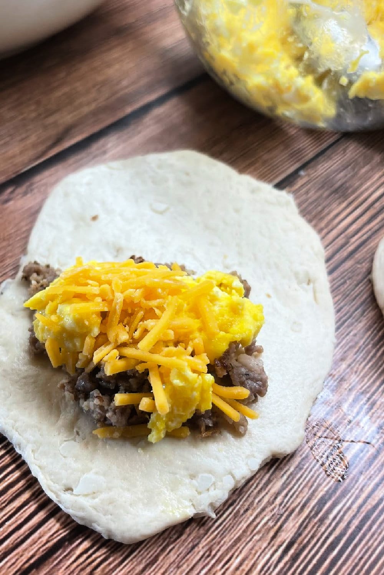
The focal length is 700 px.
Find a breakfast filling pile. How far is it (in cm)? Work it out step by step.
Pixel: (151, 345)
Edge pixels: (26, 302), (266, 385)
Span in the image = √((266 − 26)² + (385 − 302)²) = 254 px
Real span ≈ 9.0 cm
Depth = focal length × real span ÷ span in the image = 700 × 9.0 ÷ 254 = 24.8 cm
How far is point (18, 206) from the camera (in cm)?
33.0
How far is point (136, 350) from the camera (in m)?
0.238
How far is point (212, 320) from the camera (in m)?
0.246
